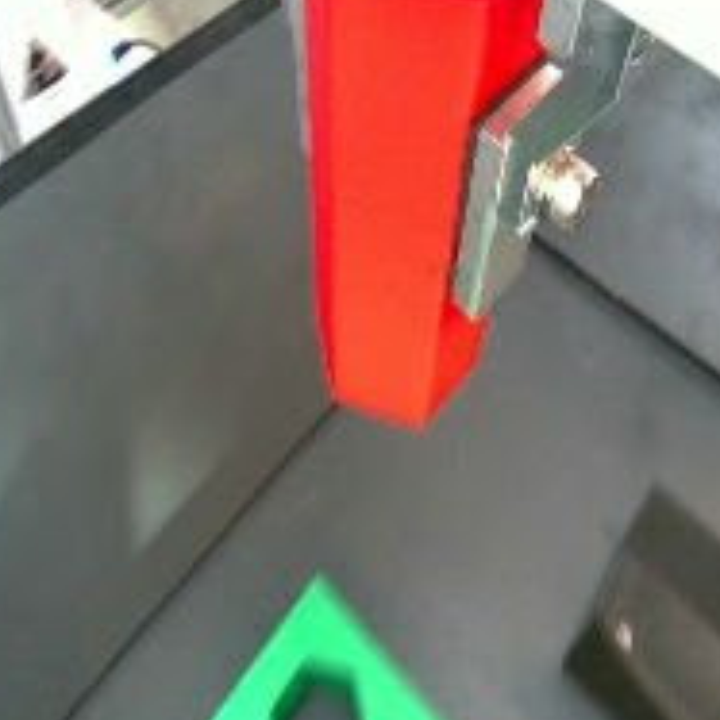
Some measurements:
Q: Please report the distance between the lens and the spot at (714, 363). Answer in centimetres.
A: roughly 47.3 centimetres
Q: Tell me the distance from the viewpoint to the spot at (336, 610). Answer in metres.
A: roughly 0.355 metres
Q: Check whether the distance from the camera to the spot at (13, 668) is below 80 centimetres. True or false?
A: true
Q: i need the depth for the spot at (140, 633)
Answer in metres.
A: roughly 0.399 metres
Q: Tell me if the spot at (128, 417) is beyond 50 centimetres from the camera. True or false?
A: false
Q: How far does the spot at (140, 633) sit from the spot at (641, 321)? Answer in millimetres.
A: roughly 426 millimetres
